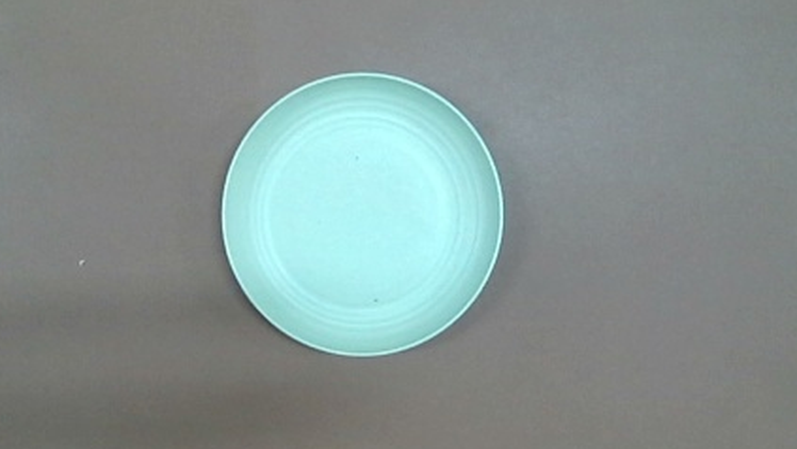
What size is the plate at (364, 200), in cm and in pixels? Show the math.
Actual size ~ 22.5 cm
Opposite edges: (362, 74), (362, 355)
Size in pixels = 355 - 74 = 281 px
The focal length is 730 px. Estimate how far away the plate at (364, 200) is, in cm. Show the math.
Distance from the camera = focal length * actual size / size in pixels = 730 * 22.5 / 281 = 58.5 cm
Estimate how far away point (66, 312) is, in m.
0.615
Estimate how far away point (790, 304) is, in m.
0.610
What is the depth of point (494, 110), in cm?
58.9
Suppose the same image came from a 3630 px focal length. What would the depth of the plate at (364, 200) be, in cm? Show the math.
Distance from the camera = focal length * actual size / size in pixels = 3630 * 22.5 / 281 = 290.7 cm
